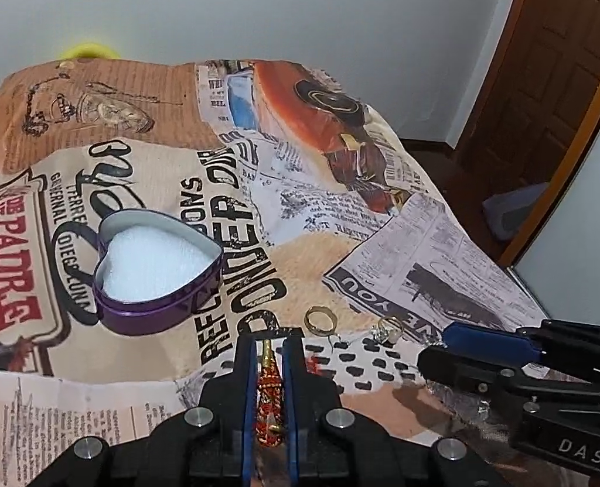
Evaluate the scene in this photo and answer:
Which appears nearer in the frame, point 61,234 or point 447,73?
point 61,234

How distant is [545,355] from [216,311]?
0.221 m

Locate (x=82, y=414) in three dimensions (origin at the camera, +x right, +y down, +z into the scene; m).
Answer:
(-0.121, 0.096, 0.159)

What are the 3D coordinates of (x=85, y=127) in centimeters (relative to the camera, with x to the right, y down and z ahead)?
(-29.1, -16.4, 41.5)

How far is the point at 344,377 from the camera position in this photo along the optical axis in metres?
0.205

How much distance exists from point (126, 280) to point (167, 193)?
4.77 inches

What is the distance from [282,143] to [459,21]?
1797mm

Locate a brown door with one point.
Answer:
(564,44)

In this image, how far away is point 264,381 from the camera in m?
0.110

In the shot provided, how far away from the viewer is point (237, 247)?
1.068ft

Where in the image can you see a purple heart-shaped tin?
(157,278)

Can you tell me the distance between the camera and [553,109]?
1.465m

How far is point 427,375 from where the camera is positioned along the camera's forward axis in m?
0.164

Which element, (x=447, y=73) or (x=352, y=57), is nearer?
(x=352, y=57)

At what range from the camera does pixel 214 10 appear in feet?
3.756

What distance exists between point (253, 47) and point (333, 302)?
1383 mm

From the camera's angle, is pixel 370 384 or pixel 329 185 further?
pixel 329 185

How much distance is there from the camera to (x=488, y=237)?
63.19 inches

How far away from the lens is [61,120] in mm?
429
